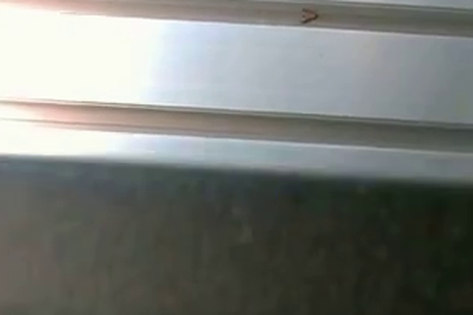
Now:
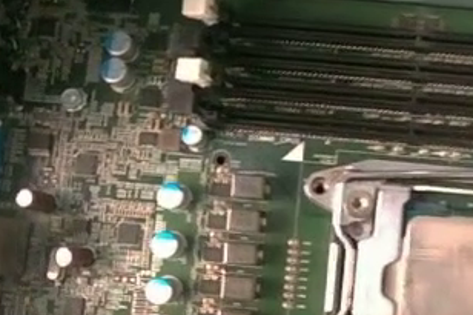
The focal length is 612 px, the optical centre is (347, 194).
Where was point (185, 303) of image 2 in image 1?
out of view
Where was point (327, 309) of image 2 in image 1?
out of view
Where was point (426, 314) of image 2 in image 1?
out of view
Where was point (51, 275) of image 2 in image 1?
out of view
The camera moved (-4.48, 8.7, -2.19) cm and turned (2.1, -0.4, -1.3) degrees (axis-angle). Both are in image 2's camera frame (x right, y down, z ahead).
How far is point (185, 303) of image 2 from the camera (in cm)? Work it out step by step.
Same point in image 1: out of view, so can't triangulate
Depth ≈ 18.8 cm
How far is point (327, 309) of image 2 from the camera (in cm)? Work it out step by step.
Same point in image 1: out of view, so can't triangulate
Depth ≈ 18.4 cm
